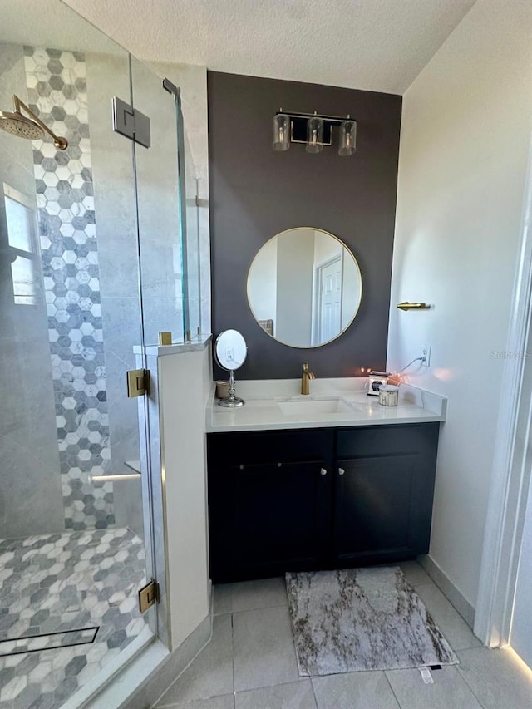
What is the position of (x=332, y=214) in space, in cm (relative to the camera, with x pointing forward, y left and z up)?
(190, -41, 87)

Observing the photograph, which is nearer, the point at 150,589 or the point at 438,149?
the point at 150,589

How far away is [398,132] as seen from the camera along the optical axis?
188 cm

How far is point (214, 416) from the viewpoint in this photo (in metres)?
1.54

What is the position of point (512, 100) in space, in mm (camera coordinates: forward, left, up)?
(1154, -932, 959)

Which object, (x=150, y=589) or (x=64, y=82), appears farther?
(x=64, y=82)

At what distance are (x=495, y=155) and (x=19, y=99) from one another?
223 centimetres

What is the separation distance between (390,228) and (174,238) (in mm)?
1367

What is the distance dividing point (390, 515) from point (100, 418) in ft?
5.70

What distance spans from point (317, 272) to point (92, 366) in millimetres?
1472

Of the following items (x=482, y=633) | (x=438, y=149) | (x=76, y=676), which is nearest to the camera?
(x=76, y=676)

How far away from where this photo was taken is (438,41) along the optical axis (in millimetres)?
1475

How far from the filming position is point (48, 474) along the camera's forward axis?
1844 millimetres

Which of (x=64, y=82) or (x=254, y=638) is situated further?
(x=64, y=82)

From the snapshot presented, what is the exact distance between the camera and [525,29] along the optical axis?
110 cm

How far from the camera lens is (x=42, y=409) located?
5.92 feet

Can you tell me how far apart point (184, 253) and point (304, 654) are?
179 centimetres

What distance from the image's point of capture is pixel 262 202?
5.97 ft

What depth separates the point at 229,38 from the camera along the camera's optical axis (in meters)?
1.47

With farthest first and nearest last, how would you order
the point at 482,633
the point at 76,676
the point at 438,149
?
the point at 438,149
the point at 482,633
the point at 76,676

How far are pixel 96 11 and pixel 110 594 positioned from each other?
8.61 ft

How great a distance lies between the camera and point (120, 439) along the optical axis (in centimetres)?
182

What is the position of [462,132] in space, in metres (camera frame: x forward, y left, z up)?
(1.40, -0.90, 1.02)
